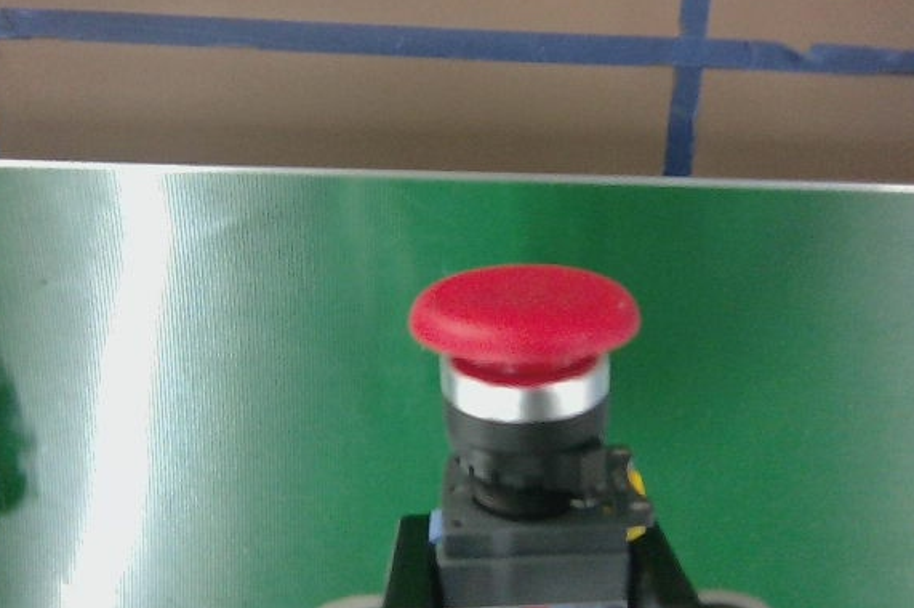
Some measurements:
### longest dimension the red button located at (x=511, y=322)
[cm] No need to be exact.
About 4 cm, I think.

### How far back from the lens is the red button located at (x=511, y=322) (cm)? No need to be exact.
The red button located at (x=511, y=322) sits about 13 cm away.

